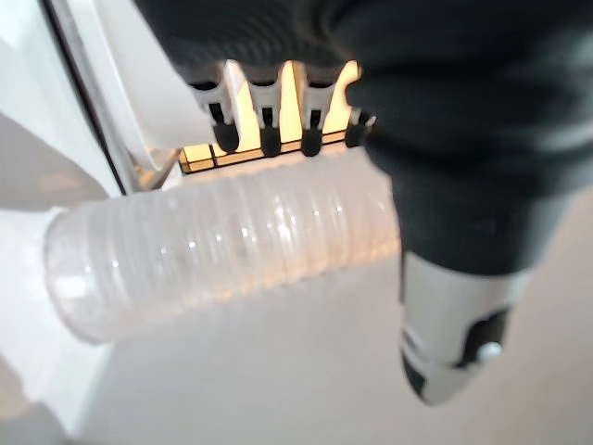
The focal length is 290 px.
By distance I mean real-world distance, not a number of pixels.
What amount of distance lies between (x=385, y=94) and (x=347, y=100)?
1.2 cm

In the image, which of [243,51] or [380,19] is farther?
[243,51]

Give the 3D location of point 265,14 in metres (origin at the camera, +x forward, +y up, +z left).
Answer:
(0.062, 0.048, 0.008)

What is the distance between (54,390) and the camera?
0.417ft

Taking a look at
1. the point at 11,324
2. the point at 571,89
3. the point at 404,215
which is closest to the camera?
the point at 571,89

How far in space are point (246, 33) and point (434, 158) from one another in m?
0.052

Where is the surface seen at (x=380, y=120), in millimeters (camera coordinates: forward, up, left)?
(59, 24, -16)

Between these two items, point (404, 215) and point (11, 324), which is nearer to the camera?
point (404, 215)

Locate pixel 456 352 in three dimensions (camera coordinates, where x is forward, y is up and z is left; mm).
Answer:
(73, -28, -38)

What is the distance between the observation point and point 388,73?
0.052 meters

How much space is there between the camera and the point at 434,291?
2.64 inches

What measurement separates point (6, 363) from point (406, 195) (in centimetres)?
15.0

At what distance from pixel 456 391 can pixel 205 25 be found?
11.7 cm

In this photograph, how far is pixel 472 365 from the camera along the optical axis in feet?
0.243

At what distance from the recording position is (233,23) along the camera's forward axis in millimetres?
66

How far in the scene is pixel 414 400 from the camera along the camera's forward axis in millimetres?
132

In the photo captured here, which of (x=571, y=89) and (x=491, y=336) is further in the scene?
(x=491, y=336)

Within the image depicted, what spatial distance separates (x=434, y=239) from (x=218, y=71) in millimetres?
116

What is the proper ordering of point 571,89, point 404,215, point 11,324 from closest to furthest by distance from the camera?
point 571,89, point 404,215, point 11,324

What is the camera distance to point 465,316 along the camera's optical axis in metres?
0.066

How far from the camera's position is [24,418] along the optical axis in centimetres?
10.8

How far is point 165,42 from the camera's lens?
3.11 inches
